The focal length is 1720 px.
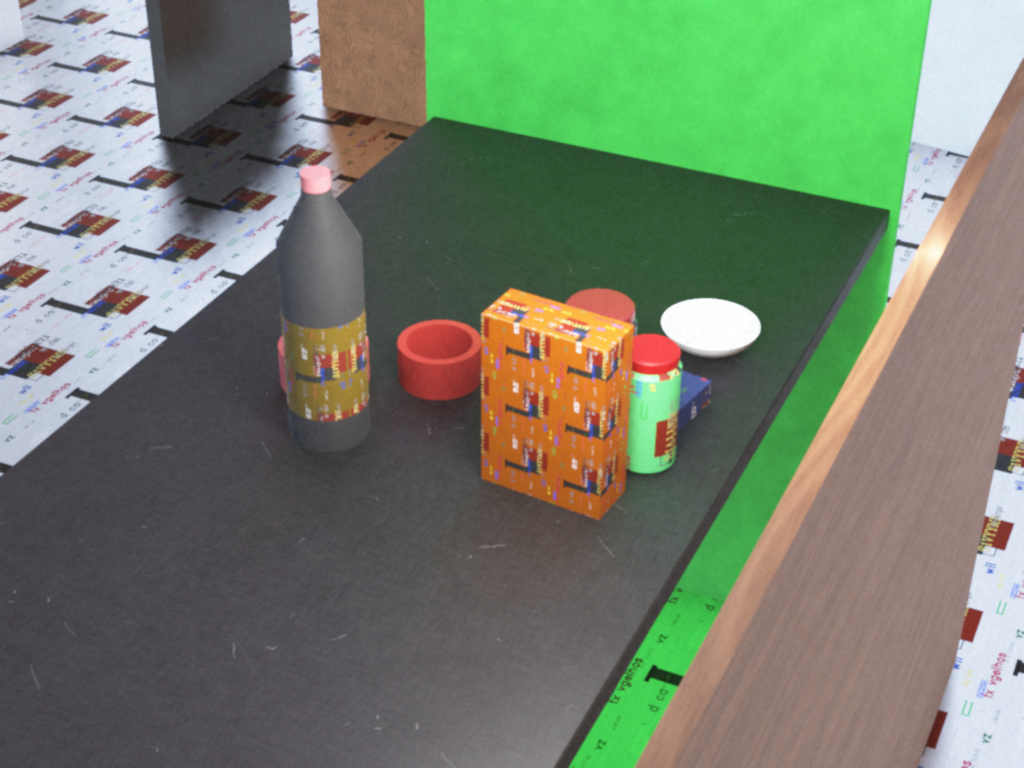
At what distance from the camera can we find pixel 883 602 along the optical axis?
1.645 metres

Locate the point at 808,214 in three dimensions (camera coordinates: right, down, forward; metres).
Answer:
(0.400, -0.229, 2.319)

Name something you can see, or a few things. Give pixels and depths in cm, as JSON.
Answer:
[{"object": "bowl", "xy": [710, 327], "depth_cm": 206.2}, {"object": "box", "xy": [555, 402], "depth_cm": 170.5}]

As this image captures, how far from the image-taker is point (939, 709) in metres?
2.605

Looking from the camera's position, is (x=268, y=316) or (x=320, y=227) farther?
(x=268, y=316)

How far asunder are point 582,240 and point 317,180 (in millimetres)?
618

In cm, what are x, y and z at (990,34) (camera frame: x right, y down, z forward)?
(112.5, -82.2, 404.2)

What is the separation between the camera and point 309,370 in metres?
1.793

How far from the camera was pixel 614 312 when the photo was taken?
187.8 centimetres

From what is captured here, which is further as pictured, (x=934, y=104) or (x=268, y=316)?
(x=934, y=104)

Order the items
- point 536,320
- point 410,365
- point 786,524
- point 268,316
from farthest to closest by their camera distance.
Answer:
point 268,316
point 410,365
point 536,320
point 786,524

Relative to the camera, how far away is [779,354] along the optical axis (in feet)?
6.632

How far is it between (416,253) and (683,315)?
0.374 m

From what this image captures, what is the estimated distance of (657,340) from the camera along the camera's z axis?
177.8cm

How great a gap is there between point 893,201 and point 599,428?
2.685ft

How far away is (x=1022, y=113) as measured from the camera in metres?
1.734

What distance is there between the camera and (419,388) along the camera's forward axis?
6.336ft

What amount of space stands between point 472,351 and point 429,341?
0.258 feet
